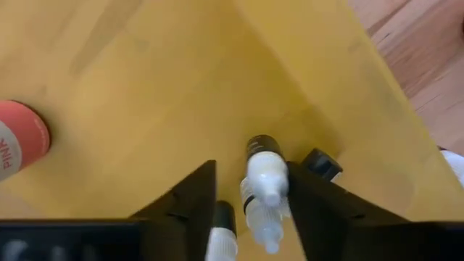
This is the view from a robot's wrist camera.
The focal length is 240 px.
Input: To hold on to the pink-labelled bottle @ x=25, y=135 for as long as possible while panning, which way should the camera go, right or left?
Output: Left.
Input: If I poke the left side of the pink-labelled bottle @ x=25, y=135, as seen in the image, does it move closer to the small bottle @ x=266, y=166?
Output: Yes.
